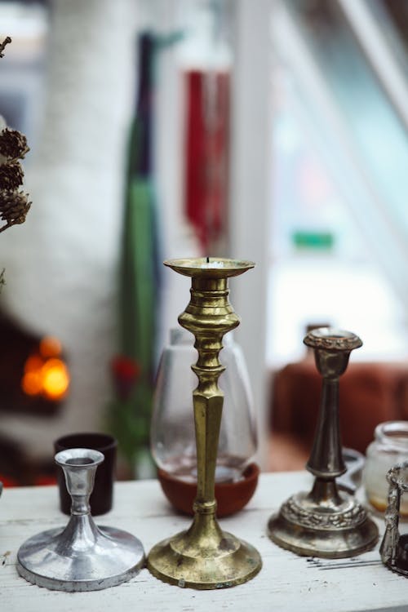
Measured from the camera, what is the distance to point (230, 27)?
218cm

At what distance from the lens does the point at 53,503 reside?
97cm

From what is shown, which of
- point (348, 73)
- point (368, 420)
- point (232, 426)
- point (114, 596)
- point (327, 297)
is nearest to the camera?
point (114, 596)

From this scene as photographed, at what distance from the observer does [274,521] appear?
0.91 m

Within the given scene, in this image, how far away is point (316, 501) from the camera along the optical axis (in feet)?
2.93

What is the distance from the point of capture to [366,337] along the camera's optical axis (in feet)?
14.7

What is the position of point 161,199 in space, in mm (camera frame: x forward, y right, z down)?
(2424, -136, -344)

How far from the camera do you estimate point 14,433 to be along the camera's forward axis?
2.38 metres

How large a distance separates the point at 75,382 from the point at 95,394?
0.08 m

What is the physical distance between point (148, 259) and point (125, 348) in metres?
0.29

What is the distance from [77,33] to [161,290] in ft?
2.71

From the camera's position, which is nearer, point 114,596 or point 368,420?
point 114,596

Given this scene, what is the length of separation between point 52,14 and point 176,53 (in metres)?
0.39

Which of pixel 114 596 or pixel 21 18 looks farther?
pixel 21 18

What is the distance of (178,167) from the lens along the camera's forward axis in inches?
96.7

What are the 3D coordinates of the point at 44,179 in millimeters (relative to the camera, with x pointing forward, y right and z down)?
(2299, -489, -389)

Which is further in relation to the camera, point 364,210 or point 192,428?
point 364,210

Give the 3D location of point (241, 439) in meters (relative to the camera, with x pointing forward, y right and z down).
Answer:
(0.94, 0.05, 0.17)

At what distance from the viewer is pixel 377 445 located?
38.0 inches

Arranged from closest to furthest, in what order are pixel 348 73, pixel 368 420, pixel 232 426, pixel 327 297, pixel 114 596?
1. pixel 114 596
2. pixel 232 426
3. pixel 368 420
4. pixel 348 73
5. pixel 327 297

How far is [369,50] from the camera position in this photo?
2609 mm

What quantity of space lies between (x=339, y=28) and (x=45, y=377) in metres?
1.65

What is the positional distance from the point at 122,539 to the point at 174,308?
155 cm
